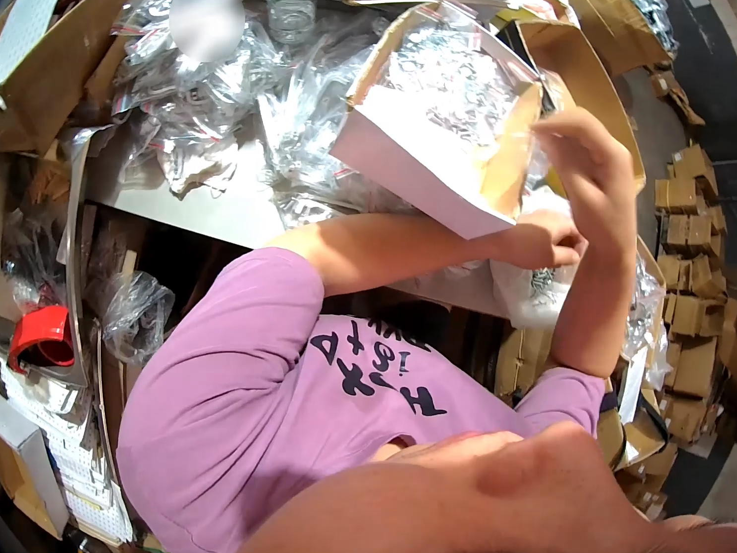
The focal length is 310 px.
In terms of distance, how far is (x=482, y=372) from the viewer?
72.7cm

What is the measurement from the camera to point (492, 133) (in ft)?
0.976

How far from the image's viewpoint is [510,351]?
0.626 m

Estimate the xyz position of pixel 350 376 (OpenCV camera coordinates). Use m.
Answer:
(-0.017, 0.090, 0.268)

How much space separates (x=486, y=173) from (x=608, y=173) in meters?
0.144

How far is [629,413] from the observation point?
499 millimetres

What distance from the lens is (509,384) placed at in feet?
2.019

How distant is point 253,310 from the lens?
202 millimetres

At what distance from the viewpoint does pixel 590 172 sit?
169mm

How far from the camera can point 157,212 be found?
1.035 feet

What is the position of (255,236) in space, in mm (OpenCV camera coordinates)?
(-136, -48, 350)

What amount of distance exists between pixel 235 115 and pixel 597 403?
535mm

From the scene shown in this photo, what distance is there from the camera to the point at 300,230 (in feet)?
0.955

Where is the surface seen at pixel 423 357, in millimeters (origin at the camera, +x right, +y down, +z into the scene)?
(63, 94, 341)
